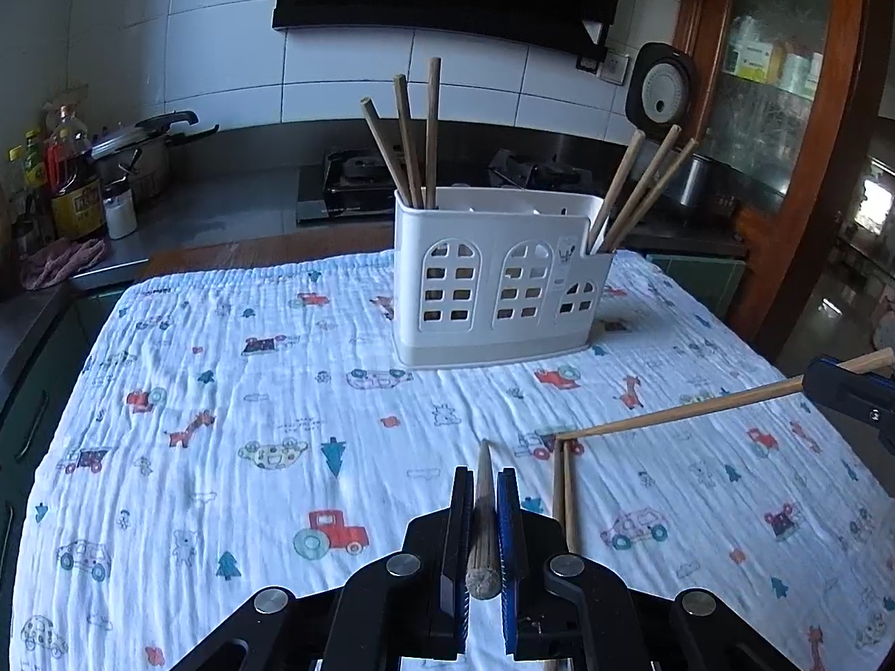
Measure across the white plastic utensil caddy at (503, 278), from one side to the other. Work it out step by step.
True span ≈ 15.5 cm
Opposite edges: (503, 188), (503, 362)
Span in pixels = 362 - 188 = 174 px
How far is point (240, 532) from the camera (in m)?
0.220
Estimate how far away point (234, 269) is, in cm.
46.2
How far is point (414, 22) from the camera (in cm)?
76.7
